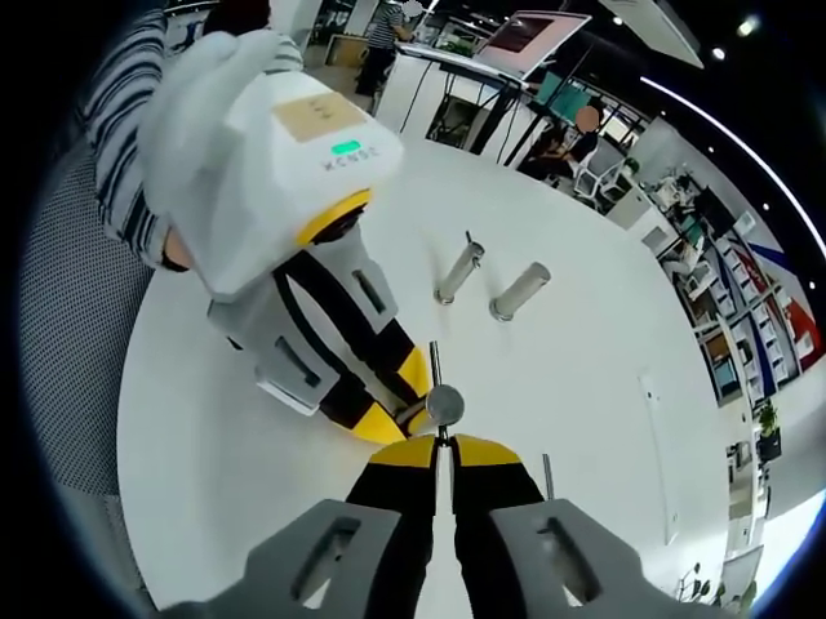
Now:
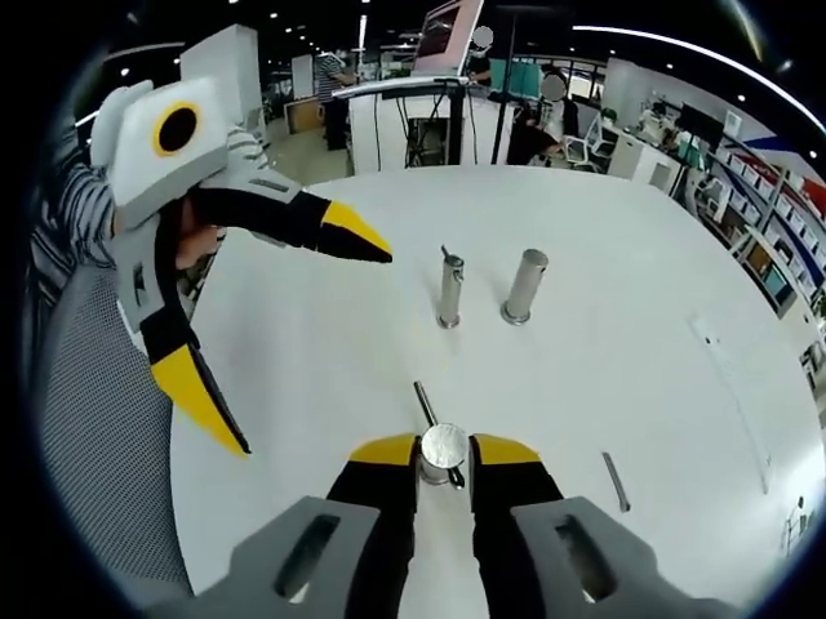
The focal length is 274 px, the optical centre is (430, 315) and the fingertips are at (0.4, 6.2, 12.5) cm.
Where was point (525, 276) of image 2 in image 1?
[525, 283]
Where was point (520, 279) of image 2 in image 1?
[519, 284]
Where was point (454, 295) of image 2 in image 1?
[461, 277]
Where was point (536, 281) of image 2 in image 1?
[532, 291]
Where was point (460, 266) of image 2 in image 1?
[479, 254]
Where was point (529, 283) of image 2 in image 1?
[526, 290]
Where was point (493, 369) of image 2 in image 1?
[472, 353]
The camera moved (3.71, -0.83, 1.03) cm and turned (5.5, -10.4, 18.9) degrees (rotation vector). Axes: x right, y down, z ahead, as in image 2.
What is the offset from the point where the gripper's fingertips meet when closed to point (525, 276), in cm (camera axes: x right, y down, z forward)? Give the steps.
In image 1: (525, 283)
Lens distortion: small
Without the rotation = (525, 283) rotated by (-5.5, 10.4, -18.9) degrees = (570, 268)
Parallax in x = 570 − 525 = 45 px
Pixels from centre = 570 − 430 = 140 px
Depth = (focal length × move right − pixels from centre × move ahead) ÷ parallax = (274 × 3.71 − 140 × 1.03) ÷ 45 = (1016.54 − 144.2) ÷ 45 = 872.34 ÷ 45 = 19.4 cm
Right of the camera ≈ 7.2 cm
Down from the camera ≈ -2.9 cm
Offset = (right, down, depth) − fingertips = (7.2, -2.9, 19.4) − (0.4, 6.2, 12.5) = (6.8, -9.1, 6.9) cm
Between the fingers? no
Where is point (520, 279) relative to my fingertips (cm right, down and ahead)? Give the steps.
In image 1: (519, 284)
Lens distortion: small
Without the rotation = (519, 284) rotated by (-5.5, 10.4, -18.9) degrees = (564, 271)
Parallax in x = 564 − 520 = 44 px
Pixels from centre = 564 − 430 = 134 px
Depth = (focal length × move right − pixels from centre × move ahead) ÷ parallax = (274 × 3.71 − 134 × 1.03) ÷ 44 = (1016.54 − 138.02) ÷ 44 = 878.52 ÷ 44 = 20.0 cm
Right of the camera ≈ 6.9 cm
Down from the camera ≈ -2.8 cm
Offset = (right, down, depth) − fingertips = (6.9, -2.8, 20.0) − (0.4, 6.2, 12.5) = (6.5, -9.0, 7.5) cm
Between the fingers? no
